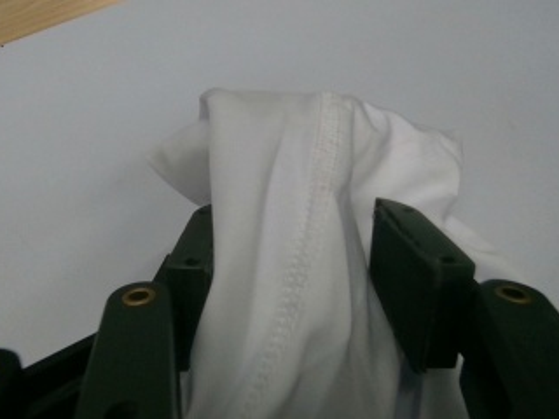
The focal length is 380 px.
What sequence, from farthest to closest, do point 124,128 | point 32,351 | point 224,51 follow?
point 224,51 > point 124,128 > point 32,351

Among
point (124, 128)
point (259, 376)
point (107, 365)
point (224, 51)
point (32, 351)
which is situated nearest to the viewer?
point (107, 365)

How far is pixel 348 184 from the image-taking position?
0.095 meters

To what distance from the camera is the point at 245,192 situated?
0.290ft

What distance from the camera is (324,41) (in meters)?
0.234

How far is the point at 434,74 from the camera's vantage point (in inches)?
8.86

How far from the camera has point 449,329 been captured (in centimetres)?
7.5

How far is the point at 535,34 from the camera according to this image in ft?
0.835

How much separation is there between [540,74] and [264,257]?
23.8 centimetres

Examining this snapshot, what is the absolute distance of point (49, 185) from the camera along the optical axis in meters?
0.165

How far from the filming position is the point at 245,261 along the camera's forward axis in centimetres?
8.2

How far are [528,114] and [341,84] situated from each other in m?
0.104

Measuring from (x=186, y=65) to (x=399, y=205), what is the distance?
0.541 feet

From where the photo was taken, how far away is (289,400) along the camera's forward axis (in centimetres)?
7.8

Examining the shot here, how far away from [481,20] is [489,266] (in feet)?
0.635

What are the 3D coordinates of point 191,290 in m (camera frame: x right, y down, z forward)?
(-0.018, 0.016, 0.076)

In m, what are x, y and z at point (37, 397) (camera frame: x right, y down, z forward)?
(-0.040, 0.031, 0.060)

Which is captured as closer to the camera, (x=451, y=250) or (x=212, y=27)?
(x=451, y=250)

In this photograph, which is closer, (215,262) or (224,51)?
(215,262)

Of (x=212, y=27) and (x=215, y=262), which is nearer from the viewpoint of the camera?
(x=215, y=262)

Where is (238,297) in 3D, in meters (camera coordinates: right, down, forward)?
(-0.009, 0.019, 0.080)

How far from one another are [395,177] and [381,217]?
0.029 meters

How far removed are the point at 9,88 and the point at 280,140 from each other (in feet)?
0.594
